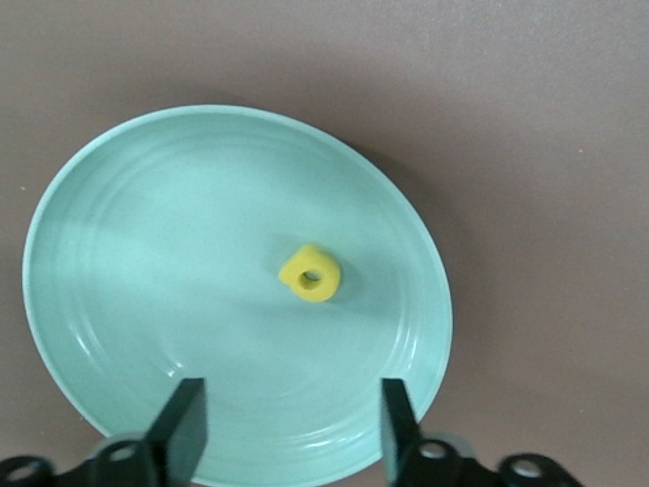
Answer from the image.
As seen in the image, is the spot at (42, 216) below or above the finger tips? above
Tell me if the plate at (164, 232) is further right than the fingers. no
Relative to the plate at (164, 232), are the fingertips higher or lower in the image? lower
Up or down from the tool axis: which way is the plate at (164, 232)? up
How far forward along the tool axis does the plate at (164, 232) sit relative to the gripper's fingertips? 8 cm
